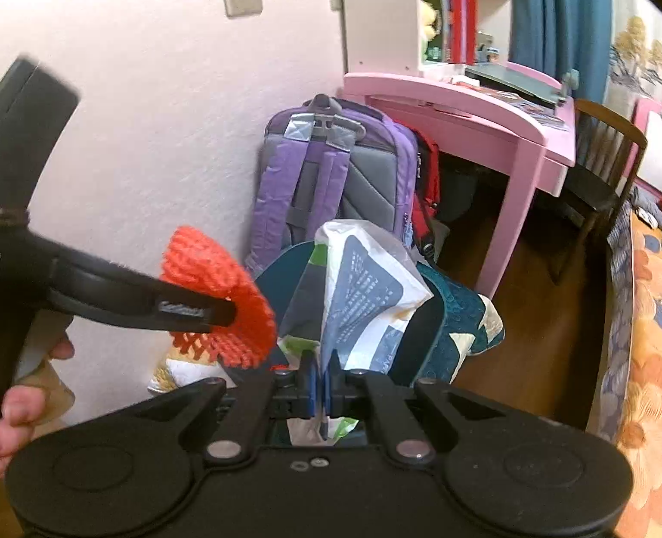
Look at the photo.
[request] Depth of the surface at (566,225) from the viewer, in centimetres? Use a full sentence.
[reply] The camera is separated from the surface at (566,225) by 142.9 centimetres.
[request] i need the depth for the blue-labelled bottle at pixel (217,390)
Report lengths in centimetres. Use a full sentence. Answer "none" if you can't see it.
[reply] none
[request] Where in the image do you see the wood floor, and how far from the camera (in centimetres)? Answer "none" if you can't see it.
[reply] (538,299), 111.7 centimetres
